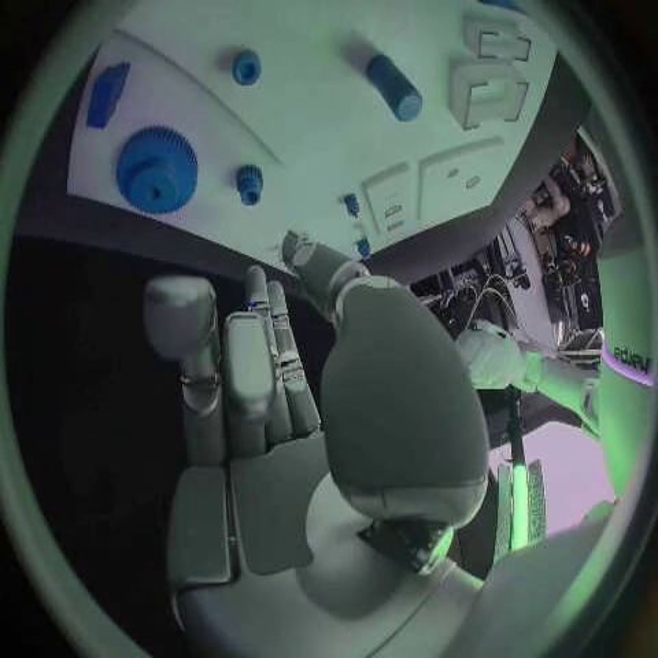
[request] Measure the surface at column 272, row 124 to the surface at column 274, row 187, straight line. Use centimeters.
[reply] They're about 5 centimeters apart.
[request] please estimate depth for the surface at column 192, row 217
Use centimeters.
[reply] It's roughly 14 centimeters from the lens.
[request] The surface at column 198, row 181 further away than the surface at column 274, row 187?
[reply] No
[request] I'd like to know the distance between the surface at column 222, row 170 and the surface at column 198, row 181. Use centimeters.
[reply] Just about 2 centimeters.
